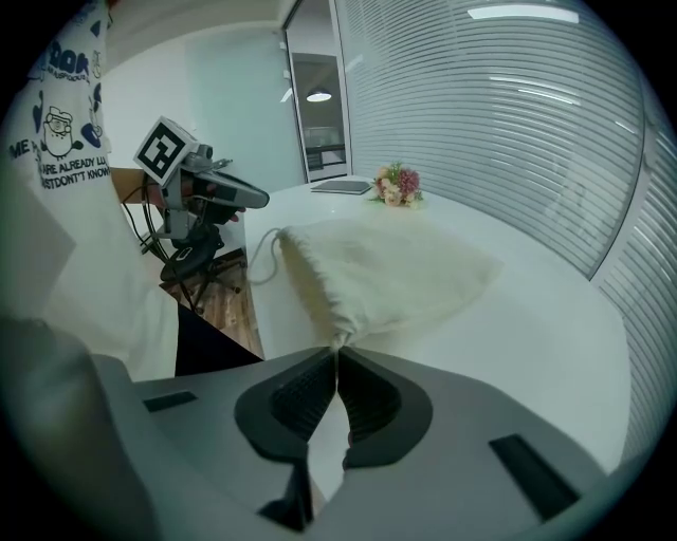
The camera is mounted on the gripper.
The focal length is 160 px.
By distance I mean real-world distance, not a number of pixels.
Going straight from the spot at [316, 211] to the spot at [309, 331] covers 342 mm.
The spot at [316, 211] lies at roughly 418 mm from the camera.
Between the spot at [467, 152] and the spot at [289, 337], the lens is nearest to the spot at [289, 337].
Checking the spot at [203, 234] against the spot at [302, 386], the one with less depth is the spot at [302, 386].
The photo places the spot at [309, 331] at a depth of 158 mm.
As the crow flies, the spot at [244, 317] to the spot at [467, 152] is 1480 mm.
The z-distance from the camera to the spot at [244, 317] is 1062 mm.
